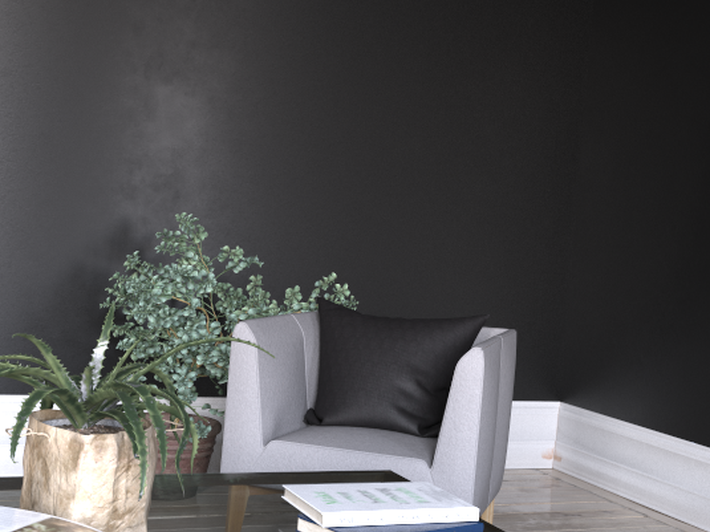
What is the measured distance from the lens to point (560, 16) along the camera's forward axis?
5.73 metres

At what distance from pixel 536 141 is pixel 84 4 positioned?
2.22m

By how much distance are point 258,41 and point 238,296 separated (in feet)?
3.75

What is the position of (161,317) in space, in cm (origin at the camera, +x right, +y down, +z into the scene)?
(-67, 18, 417)

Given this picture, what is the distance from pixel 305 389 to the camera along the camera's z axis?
156 inches

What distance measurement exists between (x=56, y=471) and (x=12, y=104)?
3161mm

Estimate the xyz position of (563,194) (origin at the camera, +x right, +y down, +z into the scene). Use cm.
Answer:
(104, -36, 580)

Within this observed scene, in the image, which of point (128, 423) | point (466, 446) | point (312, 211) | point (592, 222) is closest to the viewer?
point (128, 423)

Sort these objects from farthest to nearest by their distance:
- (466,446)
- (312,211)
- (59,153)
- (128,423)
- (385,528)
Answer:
(312,211), (59,153), (466,446), (385,528), (128,423)

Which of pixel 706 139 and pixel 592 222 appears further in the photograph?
pixel 592 222

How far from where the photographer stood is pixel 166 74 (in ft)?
16.5

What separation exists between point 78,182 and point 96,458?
3159mm

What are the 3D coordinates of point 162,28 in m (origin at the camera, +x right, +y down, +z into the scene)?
(-0.81, -1.00, 4.99)

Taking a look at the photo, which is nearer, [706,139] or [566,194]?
[706,139]

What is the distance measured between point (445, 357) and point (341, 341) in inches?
13.7

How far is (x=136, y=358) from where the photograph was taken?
4.76m

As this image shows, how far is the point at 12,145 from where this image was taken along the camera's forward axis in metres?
4.80

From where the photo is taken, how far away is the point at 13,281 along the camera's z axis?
191 inches

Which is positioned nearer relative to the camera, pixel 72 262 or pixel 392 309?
pixel 72 262

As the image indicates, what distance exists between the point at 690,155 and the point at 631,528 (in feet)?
5.27

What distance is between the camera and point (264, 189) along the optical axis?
521 cm

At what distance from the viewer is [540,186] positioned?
226 inches

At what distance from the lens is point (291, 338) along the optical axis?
3.86 meters
